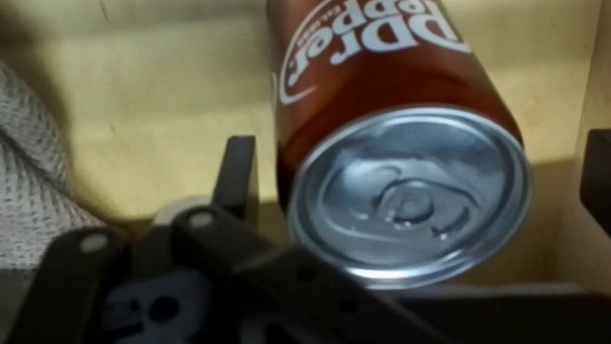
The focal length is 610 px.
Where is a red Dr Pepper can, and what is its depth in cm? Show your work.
Position in the image: (403, 169)
Edge pixels: (277, 131), (487, 77)
Apparent size = √((487 − 277)² + (131 − 77)²) = 217 px
Actual size ≈ 4.9 cm
Depth = focal length × actual size ÷ apparent size = 610 × 4.9 ÷ 217 = 13.8 cm
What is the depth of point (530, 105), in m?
0.249
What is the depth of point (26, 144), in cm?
22.0
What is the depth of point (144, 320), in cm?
11.3
